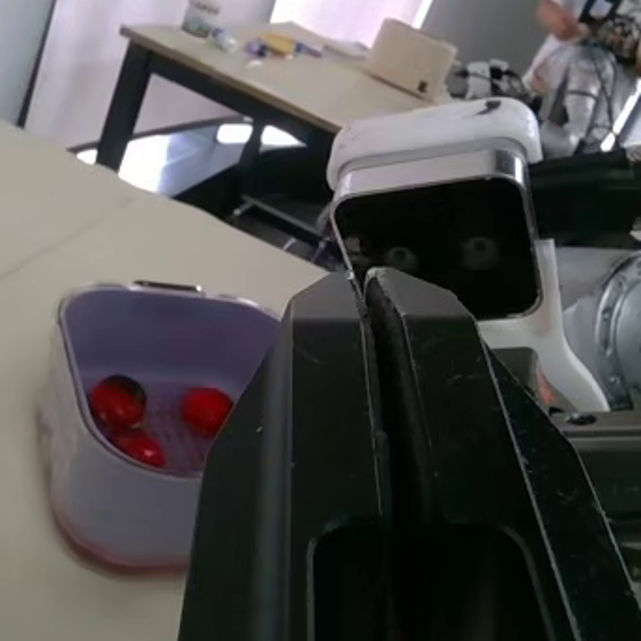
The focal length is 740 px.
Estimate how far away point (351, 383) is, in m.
0.067
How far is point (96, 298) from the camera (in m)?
0.408
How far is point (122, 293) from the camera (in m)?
0.421
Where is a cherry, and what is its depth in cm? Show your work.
Pixel: (119, 398)
Edge pixels: (117, 375), (117, 428)
Size in pixels = 428 − 375 = 53 px
True size ≈ 2.8 cm
Distance from the camera = focal length × true size ÷ size in pixels = 740 × 2.8 ÷ 53 = 39.1 cm
